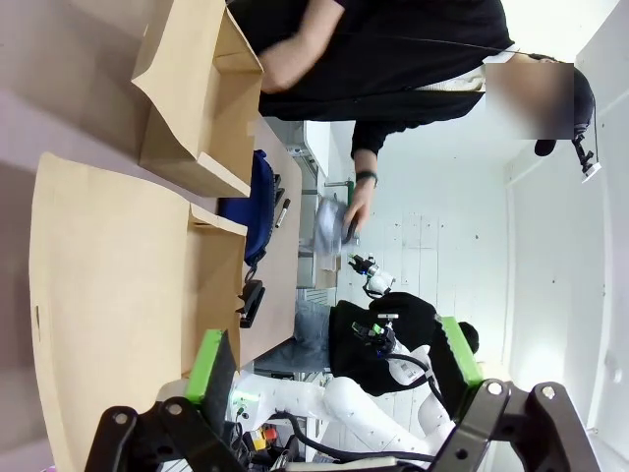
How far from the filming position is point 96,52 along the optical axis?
305mm

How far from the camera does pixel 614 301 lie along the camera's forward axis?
1.706m

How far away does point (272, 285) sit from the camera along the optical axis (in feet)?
3.232

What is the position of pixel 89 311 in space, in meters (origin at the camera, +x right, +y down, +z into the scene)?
(-0.176, 0.055, 0.237)

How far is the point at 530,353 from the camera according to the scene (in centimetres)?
268.4

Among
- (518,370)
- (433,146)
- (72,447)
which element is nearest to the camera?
(72,447)

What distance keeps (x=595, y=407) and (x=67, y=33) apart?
114.64 inches

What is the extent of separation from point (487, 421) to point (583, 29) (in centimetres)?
286.6

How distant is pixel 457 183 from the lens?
11.069 feet

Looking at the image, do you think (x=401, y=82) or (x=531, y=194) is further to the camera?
(x=531, y=194)

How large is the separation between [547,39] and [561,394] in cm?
285.3

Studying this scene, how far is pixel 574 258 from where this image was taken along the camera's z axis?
2.229 metres

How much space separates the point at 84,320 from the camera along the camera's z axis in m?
0.230

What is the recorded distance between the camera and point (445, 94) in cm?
75.6

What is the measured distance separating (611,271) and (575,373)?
79.7 cm

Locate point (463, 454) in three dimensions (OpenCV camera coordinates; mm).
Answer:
(37, 53, 72)

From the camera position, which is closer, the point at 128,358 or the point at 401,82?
the point at 128,358

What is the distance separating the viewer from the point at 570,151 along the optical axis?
7.550 ft

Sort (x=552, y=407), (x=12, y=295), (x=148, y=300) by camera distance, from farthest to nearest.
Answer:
1. (x=148, y=300)
2. (x=12, y=295)
3. (x=552, y=407)

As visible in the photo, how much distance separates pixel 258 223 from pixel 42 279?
50.5cm

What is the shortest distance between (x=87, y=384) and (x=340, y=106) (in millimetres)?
781

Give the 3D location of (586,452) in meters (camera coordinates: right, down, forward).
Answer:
(0.070, 0.055, 0.060)

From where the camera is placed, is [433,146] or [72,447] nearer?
[72,447]
